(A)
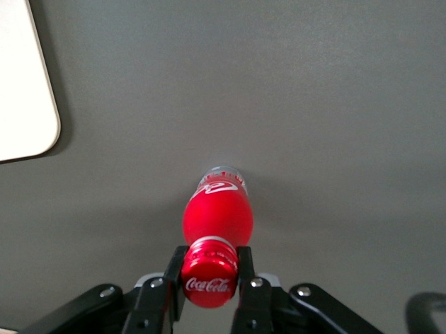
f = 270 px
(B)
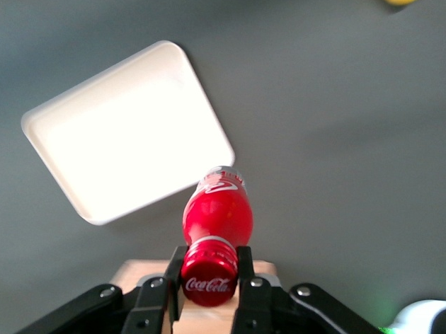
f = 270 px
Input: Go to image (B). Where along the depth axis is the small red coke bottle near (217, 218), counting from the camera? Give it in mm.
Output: 163 millimetres
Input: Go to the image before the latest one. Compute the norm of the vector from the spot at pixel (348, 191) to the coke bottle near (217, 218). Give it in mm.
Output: 204 millimetres
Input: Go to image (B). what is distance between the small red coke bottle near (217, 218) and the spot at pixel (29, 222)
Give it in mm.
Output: 660 millimetres
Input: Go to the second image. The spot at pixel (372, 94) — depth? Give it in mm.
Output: 491 millimetres
